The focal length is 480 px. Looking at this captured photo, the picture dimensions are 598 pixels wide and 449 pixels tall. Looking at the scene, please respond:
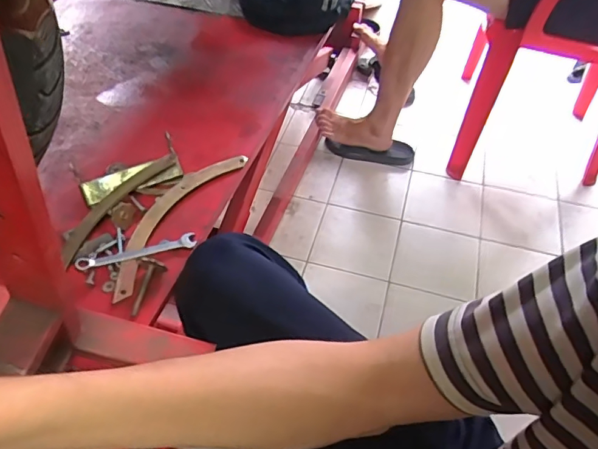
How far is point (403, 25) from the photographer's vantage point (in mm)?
1143

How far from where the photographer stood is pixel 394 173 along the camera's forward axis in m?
1.410

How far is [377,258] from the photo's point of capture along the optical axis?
47.39 inches

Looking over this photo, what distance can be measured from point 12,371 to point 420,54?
3.744 feet

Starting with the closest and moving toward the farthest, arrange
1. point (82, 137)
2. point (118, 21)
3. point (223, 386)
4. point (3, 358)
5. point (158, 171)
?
point (223, 386)
point (3, 358)
point (158, 171)
point (82, 137)
point (118, 21)

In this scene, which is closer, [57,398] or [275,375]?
[57,398]

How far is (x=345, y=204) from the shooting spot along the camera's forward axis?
132.0 cm

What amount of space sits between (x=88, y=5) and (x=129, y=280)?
767mm

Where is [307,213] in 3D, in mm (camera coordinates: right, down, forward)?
(24, -30, 1289)

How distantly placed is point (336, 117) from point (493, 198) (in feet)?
1.667

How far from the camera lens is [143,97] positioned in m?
0.789

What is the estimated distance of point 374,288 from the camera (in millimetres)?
1139

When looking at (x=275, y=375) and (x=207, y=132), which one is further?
(x=207, y=132)

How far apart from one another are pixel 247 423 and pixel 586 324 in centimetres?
20.0

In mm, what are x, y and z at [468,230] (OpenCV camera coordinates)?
(446, 17, 1263)

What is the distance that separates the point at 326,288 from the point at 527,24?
750 mm

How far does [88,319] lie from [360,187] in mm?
993

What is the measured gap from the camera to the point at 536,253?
1225mm

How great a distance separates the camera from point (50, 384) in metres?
0.223

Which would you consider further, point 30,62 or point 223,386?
point 30,62

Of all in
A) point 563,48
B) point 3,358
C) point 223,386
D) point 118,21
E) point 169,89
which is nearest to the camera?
point 223,386

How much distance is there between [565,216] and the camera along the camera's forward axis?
1.353 meters

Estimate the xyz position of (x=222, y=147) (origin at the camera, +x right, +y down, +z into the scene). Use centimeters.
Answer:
(-11.1, -11.2, 69.6)
